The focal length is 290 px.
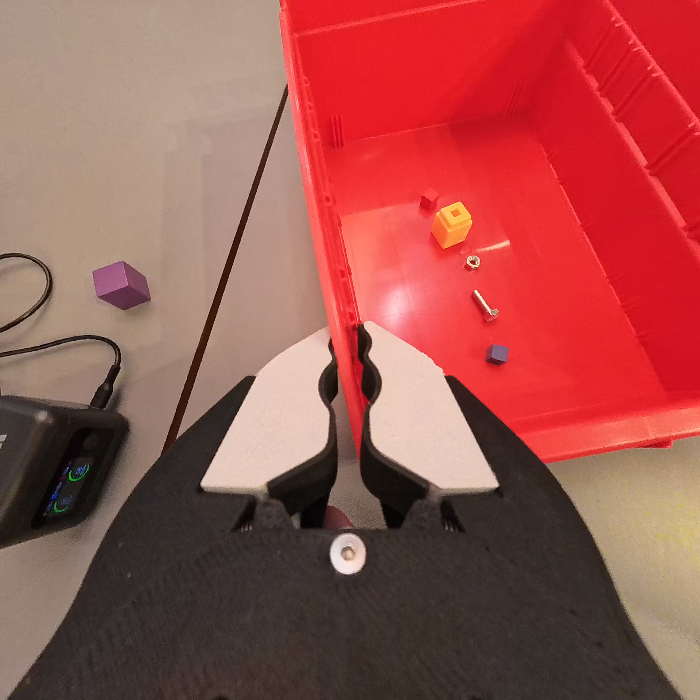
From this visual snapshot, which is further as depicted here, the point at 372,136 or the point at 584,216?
the point at 372,136

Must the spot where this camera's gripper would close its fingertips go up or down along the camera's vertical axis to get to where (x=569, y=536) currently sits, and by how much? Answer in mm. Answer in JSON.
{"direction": "down", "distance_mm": 45}

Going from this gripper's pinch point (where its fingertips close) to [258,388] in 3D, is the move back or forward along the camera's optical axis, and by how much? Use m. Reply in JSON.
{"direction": "back", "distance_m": 0.054}

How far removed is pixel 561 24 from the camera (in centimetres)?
21.2

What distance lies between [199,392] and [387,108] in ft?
0.90

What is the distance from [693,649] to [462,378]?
0.588 ft

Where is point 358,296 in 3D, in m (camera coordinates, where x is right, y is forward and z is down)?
(0.007, 0.223, -0.041)

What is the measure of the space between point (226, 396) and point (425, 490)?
0.195 feet

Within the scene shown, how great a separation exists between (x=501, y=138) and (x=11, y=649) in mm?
503

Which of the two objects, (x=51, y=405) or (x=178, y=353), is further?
(x=178, y=353)

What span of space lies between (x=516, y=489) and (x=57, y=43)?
61.7 cm

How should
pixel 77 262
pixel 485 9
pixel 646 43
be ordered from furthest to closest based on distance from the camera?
1. pixel 77 262
2. pixel 485 9
3. pixel 646 43

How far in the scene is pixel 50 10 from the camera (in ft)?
1.21

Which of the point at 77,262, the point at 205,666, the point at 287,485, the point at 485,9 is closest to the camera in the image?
the point at 205,666

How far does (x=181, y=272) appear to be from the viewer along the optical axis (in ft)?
0.82

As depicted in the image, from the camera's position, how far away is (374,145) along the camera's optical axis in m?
0.26

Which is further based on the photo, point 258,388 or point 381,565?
point 258,388

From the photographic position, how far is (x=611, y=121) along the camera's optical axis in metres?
0.19

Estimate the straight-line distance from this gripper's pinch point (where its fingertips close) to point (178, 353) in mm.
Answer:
162

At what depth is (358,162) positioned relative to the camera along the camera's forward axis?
257 mm

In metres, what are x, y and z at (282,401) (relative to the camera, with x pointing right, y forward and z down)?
(-0.019, 0.084, 0.015)

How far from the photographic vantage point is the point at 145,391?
0.22m

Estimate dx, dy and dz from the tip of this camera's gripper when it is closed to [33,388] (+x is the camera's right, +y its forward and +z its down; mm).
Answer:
(-247, 86, 40)

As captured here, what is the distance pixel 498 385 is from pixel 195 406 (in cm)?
21.3

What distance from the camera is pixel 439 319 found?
214mm

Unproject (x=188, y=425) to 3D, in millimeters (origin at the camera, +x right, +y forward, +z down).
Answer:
(-115, 209, 54)

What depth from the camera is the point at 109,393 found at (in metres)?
0.21
